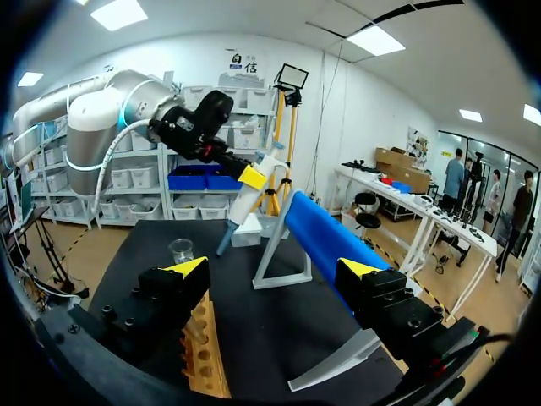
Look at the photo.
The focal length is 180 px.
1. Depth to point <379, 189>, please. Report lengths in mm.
1651 mm.
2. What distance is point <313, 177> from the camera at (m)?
2.698 m.
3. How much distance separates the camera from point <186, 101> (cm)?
141.4 cm.
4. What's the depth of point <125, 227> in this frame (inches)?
67.2 in.
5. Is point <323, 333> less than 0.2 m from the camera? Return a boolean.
False
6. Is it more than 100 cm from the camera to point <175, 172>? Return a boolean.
True
